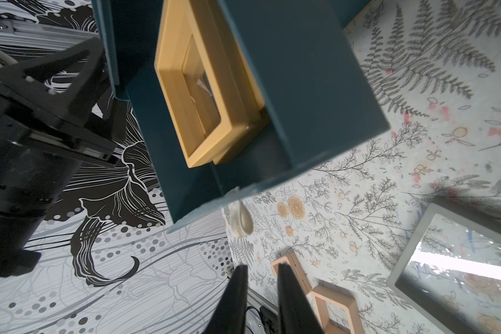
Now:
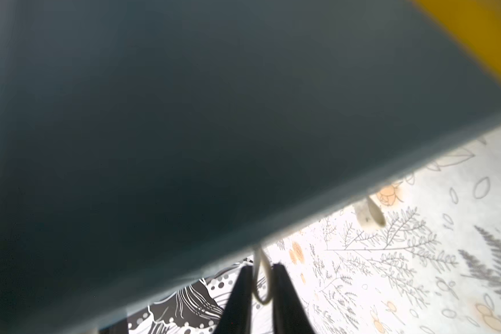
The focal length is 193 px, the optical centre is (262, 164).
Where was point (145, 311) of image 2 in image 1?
[78, 206]
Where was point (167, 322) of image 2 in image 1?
[102, 218]
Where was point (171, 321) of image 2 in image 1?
[107, 218]
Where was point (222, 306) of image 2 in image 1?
[161, 212]
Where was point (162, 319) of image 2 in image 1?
[97, 215]
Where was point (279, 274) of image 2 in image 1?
on the gripper
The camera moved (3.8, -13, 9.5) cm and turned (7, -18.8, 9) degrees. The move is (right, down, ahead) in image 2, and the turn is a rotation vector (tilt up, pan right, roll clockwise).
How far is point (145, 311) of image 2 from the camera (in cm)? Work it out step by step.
Same point in image 1: (78, 206)
Lens distortion: small, but non-square pixels can throw off triangulation
Depth ≈ 49.7 cm
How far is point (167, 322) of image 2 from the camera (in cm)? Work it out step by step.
Same point in image 1: (102, 218)
Lens distortion: small, but non-square pixels can throw off triangulation
Depth ≈ 50.3 cm
